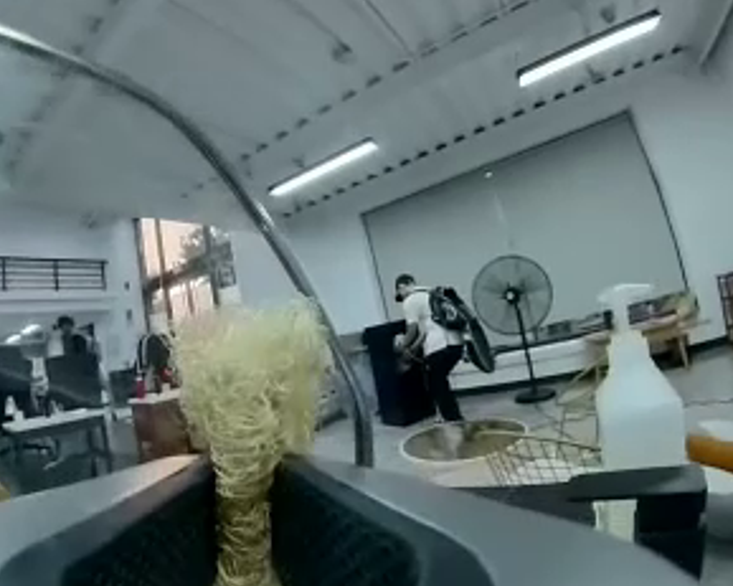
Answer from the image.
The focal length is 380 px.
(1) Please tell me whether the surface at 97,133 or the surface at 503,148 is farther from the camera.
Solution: surface at 503,148
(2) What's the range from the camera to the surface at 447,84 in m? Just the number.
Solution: 3.38
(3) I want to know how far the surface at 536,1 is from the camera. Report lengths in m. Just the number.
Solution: 2.42
